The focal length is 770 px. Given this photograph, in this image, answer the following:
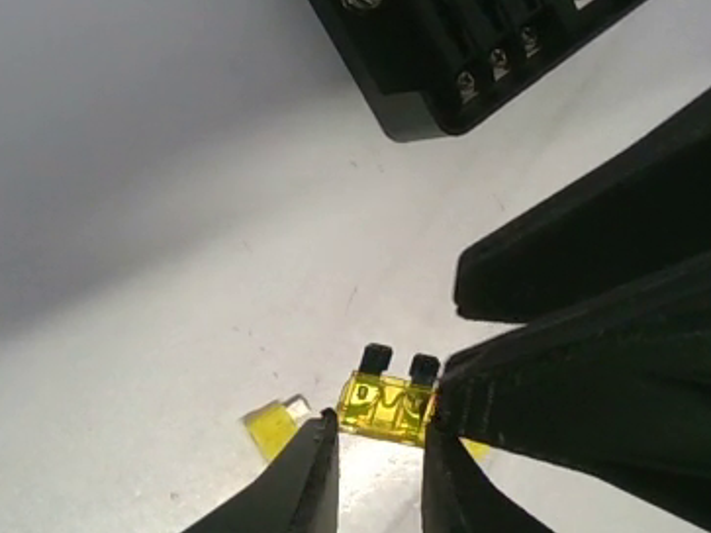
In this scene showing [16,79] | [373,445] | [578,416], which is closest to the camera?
[578,416]

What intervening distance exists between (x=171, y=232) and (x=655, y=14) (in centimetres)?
17.8

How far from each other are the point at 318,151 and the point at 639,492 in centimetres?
13.5

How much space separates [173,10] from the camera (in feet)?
0.671

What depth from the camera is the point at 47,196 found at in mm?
196

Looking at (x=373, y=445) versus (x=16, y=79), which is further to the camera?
(x=373, y=445)

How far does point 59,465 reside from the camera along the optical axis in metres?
0.200

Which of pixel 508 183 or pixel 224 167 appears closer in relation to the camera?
pixel 224 167

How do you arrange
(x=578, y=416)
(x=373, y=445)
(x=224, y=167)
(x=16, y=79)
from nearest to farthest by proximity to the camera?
(x=578, y=416), (x=16, y=79), (x=224, y=167), (x=373, y=445)

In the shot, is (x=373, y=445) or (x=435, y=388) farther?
(x=373, y=445)

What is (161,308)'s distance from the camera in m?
0.208

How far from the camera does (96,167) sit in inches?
7.86

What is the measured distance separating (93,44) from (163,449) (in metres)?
0.107

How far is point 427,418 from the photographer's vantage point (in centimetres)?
14.0

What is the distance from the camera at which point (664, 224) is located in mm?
128

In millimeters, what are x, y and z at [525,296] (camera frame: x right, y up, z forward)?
(33, -6, 146)

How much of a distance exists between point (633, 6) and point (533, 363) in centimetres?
14.5

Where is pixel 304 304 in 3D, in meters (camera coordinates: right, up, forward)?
(-0.015, -0.011, 0.223)

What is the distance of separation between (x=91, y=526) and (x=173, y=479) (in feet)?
0.081

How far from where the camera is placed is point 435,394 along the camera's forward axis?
5.39 inches

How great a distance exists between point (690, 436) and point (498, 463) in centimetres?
14.6

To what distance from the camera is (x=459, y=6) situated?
0.681ft

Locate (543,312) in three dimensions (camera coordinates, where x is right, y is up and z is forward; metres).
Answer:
(0.036, -0.009, 0.146)
